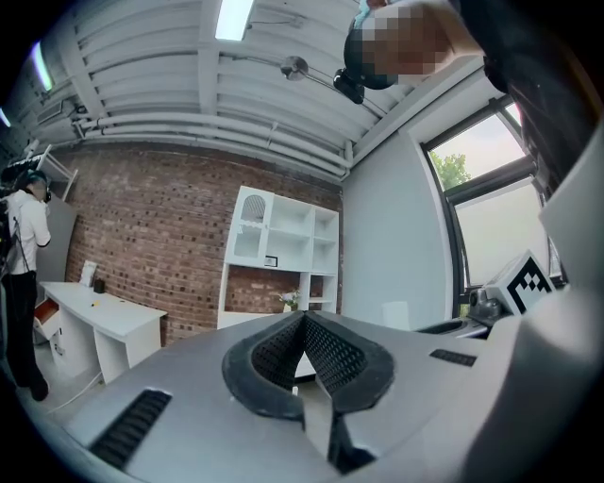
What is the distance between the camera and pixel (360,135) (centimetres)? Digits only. 154.2
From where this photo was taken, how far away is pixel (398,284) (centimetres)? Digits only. 109.5
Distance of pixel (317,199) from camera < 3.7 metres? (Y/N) Y
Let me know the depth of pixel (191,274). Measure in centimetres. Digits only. 108.4
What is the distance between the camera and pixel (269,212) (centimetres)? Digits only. 117.9
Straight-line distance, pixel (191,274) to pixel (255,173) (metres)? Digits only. 1.287
